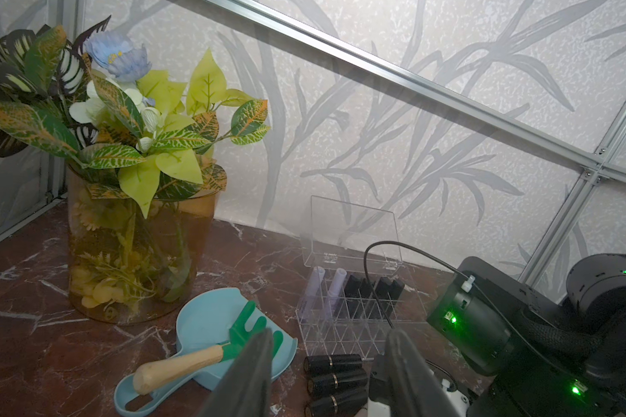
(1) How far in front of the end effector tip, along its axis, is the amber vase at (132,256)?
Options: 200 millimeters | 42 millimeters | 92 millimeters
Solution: 200 millimeters
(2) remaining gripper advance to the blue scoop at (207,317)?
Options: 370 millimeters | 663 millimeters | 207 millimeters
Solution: 207 millimeters
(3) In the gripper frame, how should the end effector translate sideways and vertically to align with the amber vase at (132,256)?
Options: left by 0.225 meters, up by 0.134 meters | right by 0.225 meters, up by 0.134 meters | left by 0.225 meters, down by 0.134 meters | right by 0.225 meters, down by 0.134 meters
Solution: left by 0.225 meters, down by 0.134 meters
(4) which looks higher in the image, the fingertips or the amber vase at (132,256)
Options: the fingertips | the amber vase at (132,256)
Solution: the amber vase at (132,256)
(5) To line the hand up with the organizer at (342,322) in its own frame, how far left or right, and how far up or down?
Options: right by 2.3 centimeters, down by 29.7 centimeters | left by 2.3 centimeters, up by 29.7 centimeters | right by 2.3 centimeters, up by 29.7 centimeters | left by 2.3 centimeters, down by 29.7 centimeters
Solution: right by 2.3 centimeters, down by 29.7 centimeters
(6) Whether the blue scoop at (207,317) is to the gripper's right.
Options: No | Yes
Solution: No
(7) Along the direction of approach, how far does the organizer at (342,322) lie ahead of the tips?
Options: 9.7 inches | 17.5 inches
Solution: 9.7 inches
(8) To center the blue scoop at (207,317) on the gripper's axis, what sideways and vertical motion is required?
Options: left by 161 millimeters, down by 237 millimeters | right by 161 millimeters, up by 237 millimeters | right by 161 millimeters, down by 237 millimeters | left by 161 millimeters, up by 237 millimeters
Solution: left by 161 millimeters, down by 237 millimeters
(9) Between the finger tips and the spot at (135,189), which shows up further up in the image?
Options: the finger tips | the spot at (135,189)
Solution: the spot at (135,189)
